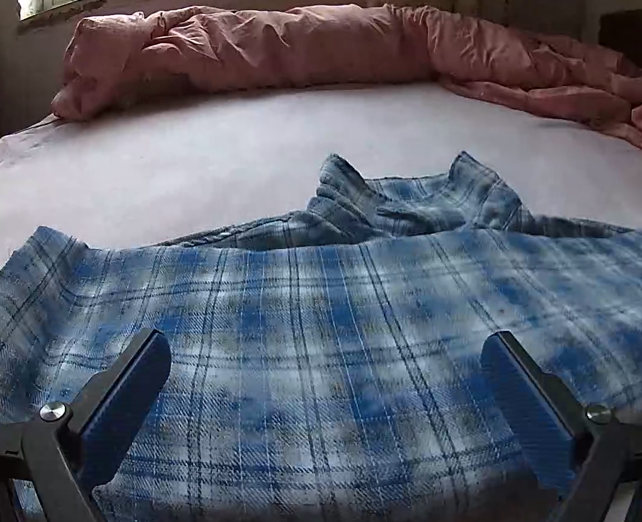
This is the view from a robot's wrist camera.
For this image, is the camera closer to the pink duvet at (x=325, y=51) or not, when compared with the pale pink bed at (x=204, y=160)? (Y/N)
N

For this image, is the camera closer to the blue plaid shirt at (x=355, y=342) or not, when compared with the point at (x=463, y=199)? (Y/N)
Y

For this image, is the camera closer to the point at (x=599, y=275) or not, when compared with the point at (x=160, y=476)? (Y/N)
N

